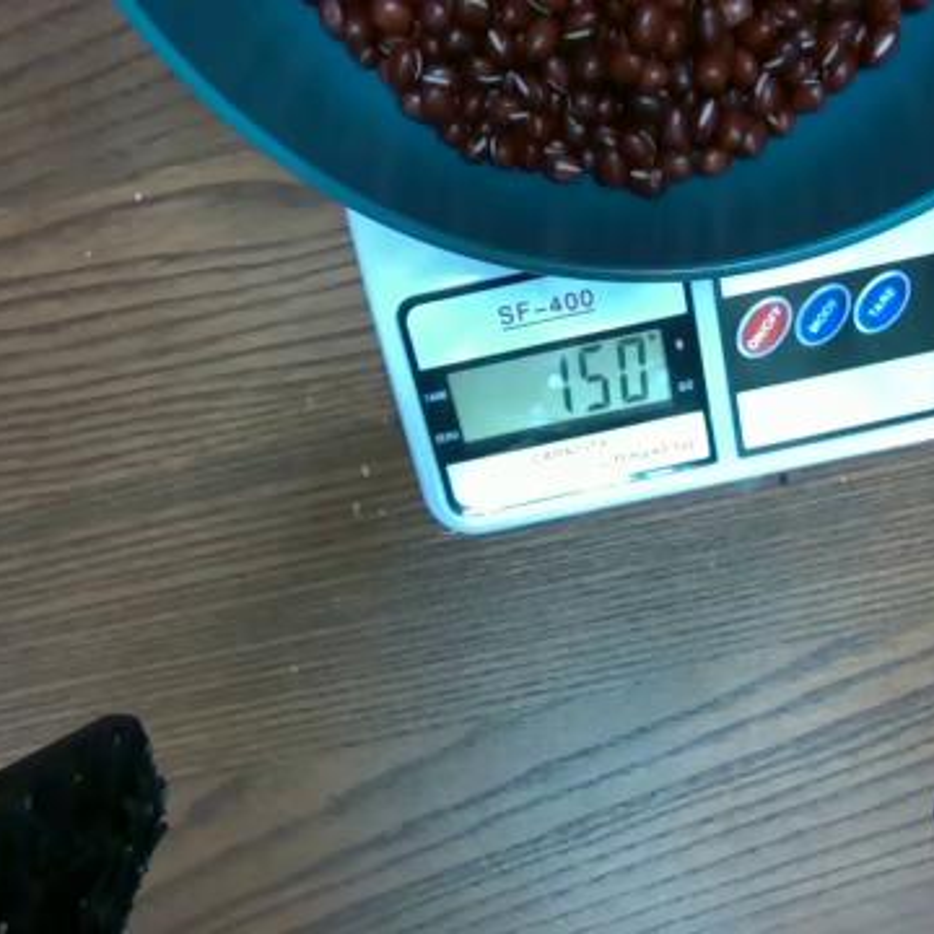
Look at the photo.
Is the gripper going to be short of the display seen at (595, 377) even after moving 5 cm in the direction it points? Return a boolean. True
